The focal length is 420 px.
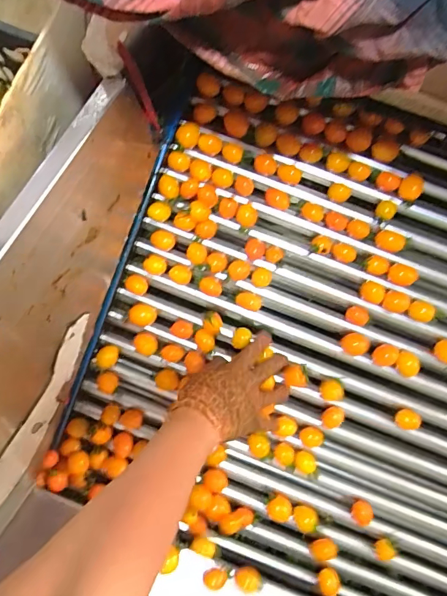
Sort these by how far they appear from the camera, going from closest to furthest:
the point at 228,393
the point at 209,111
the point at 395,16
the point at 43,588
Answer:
the point at 43,588 → the point at 395,16 → the point at 228,393 → the point at 209,111

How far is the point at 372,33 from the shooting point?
0.899 ft

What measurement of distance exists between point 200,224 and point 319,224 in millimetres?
141

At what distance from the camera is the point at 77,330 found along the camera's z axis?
0.464 m

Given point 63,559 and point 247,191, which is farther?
point 247,191

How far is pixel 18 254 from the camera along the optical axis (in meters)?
0.365

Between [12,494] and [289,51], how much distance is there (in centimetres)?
51.7

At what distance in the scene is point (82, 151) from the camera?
383 mm

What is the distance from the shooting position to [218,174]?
1.655ft

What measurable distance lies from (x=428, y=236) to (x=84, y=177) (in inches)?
14.92

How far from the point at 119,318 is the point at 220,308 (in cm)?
12.8

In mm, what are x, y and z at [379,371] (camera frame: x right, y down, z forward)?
(190, 89, 513)

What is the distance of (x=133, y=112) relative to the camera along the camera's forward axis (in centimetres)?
42.5

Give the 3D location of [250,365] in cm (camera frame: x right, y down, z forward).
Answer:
(3.0, 7.5, 46.6)

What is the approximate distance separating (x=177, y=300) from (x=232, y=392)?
0.151 meters

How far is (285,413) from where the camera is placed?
52.1 centimetres

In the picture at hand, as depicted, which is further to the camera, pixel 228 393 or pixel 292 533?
pixel 292 533

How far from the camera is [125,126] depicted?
1.382 feet

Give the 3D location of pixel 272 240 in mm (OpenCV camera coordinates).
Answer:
(59, -69, 512)

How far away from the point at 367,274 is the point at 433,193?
0.401ft

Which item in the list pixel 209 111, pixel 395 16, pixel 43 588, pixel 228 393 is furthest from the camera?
pixel 209 111

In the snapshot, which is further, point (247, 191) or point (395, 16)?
point (247, 191)

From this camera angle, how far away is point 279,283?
0.513 metres
